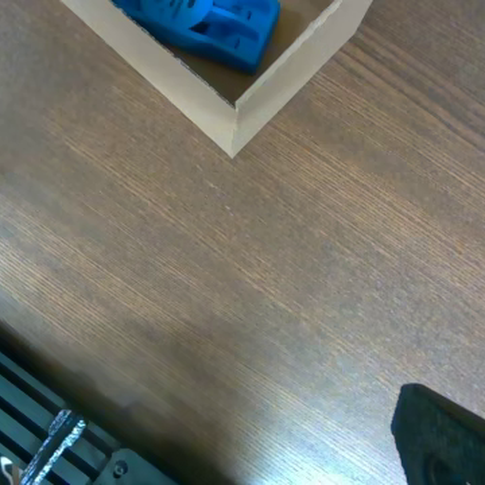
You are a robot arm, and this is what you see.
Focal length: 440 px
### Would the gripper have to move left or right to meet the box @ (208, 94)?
Right.

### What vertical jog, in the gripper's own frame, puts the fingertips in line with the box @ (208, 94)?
Up by 4.3cm.

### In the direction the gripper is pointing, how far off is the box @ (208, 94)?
19.6cm.

